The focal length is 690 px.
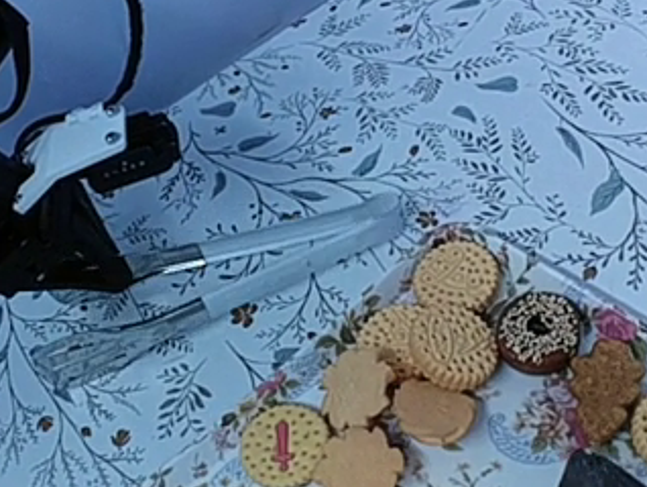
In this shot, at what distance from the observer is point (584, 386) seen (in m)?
0.317

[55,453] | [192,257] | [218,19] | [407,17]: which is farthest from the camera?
[218,19]

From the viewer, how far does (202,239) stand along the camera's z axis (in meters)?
0.466

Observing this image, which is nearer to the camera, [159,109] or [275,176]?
[275,176]

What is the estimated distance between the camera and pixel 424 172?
1.491 feet

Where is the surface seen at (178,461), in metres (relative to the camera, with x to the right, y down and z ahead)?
(-0.074, 0.115, 0.346)

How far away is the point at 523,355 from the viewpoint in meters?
0.332

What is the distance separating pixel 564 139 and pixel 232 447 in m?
0.284

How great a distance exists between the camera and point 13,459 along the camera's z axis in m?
0.384

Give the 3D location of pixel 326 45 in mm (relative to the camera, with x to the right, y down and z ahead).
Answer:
(4, -168, 578)

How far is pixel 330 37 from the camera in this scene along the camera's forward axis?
0.585 metres

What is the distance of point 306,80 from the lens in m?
0.553

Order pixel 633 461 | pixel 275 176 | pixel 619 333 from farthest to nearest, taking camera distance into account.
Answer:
pixel 275 176, pixel 619 333, pixel 633 461

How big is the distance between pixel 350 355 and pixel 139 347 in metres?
0.144

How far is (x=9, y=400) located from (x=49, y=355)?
1.62 inches

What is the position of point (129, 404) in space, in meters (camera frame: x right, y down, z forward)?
(-0.113, 0.097, 0.394)

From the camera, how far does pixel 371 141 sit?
19.22 inches

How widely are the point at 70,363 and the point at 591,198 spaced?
342 mm

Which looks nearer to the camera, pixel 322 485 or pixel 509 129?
pixel 322 485

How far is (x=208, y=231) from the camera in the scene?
471 mm

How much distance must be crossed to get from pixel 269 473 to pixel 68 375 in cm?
16.1

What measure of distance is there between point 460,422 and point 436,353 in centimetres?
3.7

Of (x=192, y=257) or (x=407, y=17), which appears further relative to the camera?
(x=407, y=17)
